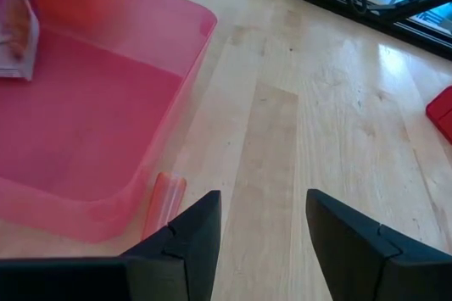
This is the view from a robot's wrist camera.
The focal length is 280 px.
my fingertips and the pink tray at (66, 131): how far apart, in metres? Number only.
0.156
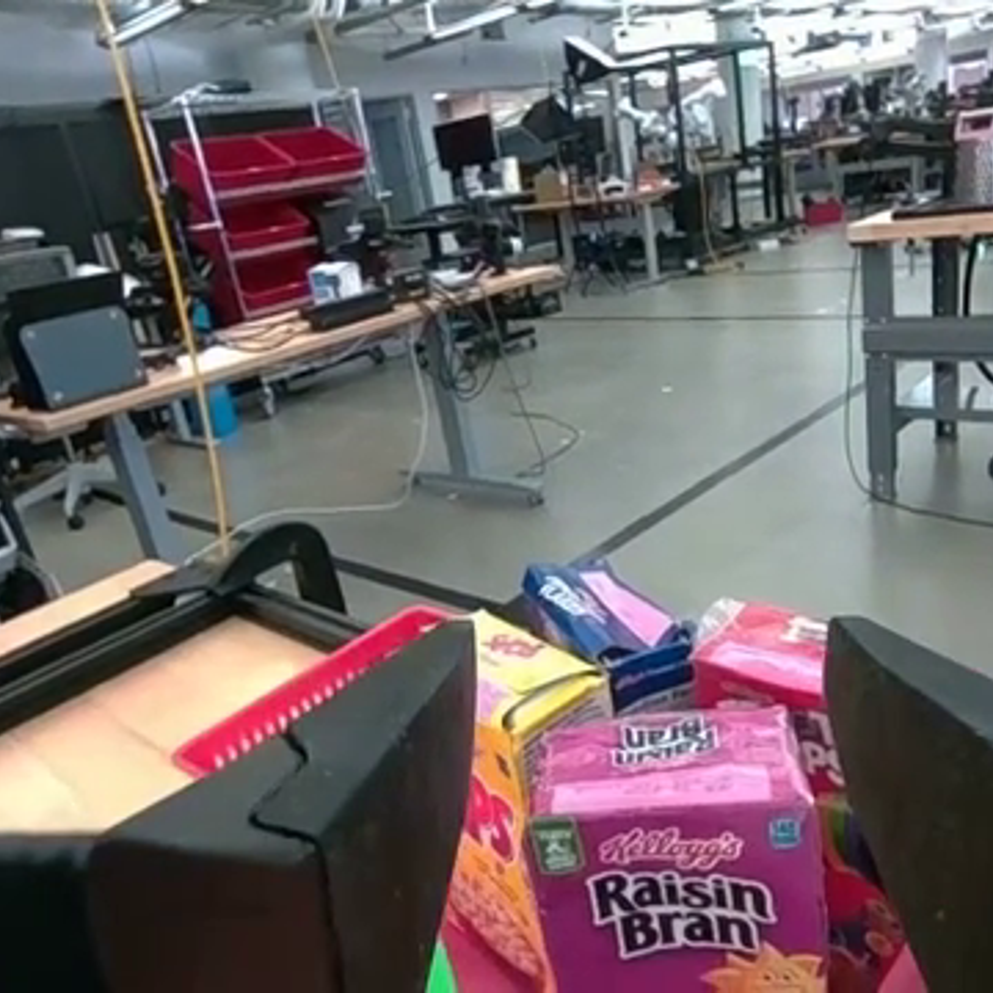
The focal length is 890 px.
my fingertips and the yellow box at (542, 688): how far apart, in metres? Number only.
0.170
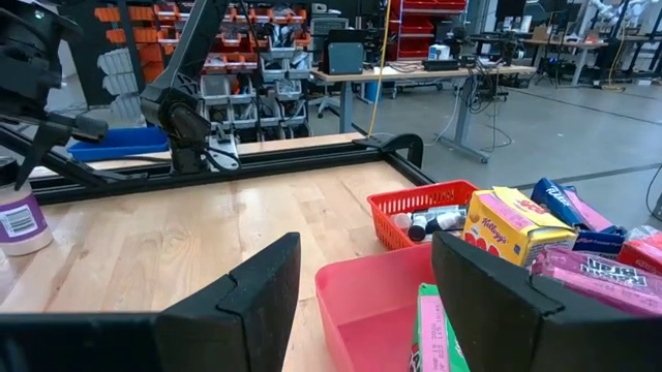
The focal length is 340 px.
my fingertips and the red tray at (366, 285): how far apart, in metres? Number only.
0.207
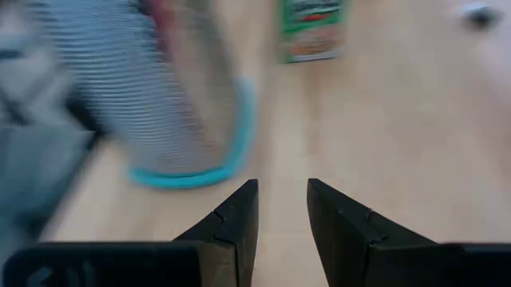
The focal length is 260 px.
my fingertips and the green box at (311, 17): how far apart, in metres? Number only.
0.246
